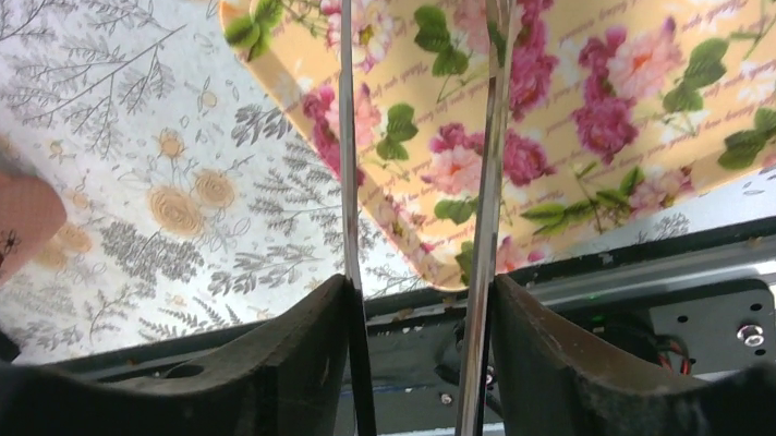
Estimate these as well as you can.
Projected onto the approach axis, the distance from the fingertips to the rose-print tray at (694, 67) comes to 11.6 cm.
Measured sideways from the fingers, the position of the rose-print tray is 12.9 cm to the right.
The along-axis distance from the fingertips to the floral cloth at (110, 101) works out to 16.5 cm.
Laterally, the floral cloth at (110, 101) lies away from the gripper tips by 19.5 cm to the left.
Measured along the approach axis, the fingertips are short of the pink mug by 11.9 cm.
